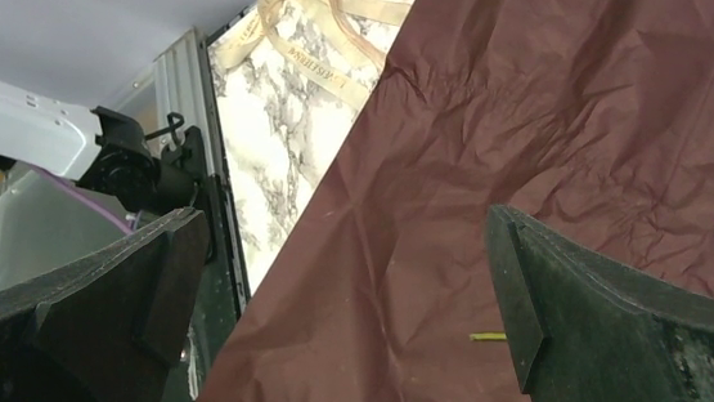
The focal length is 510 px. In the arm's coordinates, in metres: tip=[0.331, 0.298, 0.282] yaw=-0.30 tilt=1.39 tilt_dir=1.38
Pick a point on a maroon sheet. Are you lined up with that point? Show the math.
Maroon sheet: at (593, 98)
Where the gripper would land if lowered vertically: (550, 331)
Gap right in the picture ≈ 0.064 m
Gap up in the picture ≈ 0.165 m
Picture right, in the arm's axes = (cos(yaw), sin(yaw)) = (cos(-0.30), sin(-0.30)) = (0.955, -0.296)
Picture up, in the arm's axes = (-sin(yaw), cos(yaw)) = (0.296, 0.955)
Move = gap right × picture right + gap up × picture up = 0.064 × (0.955, -0.296) + 0.165 × (0.296, 0.955) = (0.110, 0.139) m
Target = tip + move = (0.331, 0.298) + (0.110, 0.139) = (0.441, 0.437) m
Distance to move = √(0.110² + 0.139²) = 0.177 m
Lined up (within 0.02 m)? 0.177 ≥ 0.02, so no
